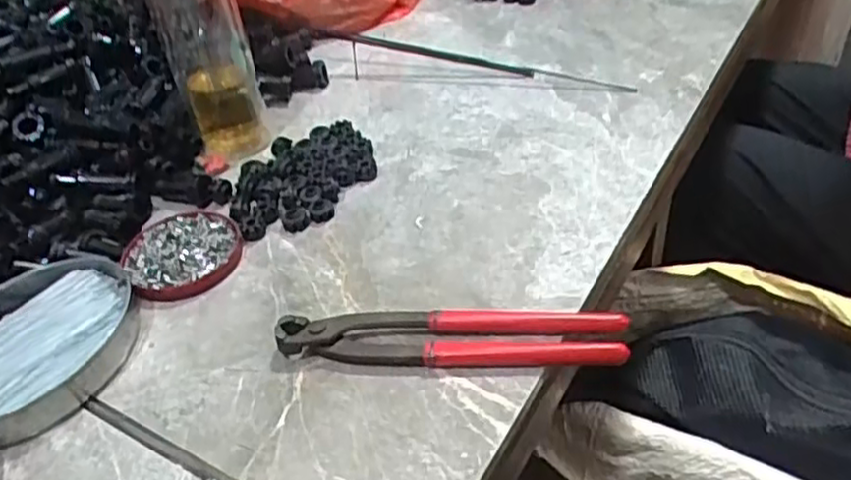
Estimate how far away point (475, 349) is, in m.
0.407
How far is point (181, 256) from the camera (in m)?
0.502
